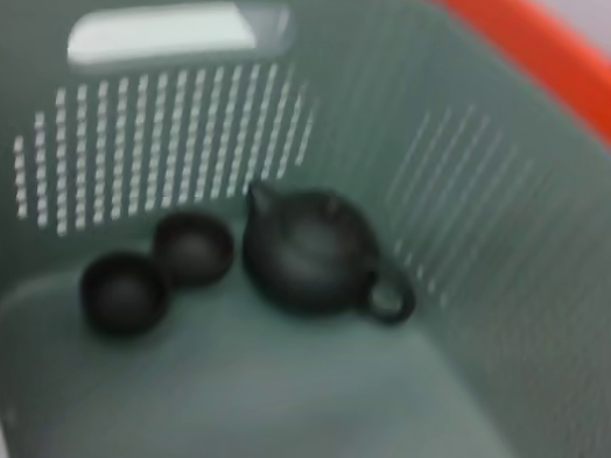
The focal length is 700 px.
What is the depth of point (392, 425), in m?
0.38
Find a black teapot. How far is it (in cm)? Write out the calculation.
Position in the image: (311, 253)
Endpoints: (244, 243), (384, 259)
Span in pixels = sqrt((384 - 244)**2 + (259 - 243)**2) = 141 px
Actual span ~ 8.1 cm
Distance = focal length * actual span / span in pixels = 700 * 8.1 / 141 = 40.2 cm
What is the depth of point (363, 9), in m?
0.37
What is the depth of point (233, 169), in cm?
41.2
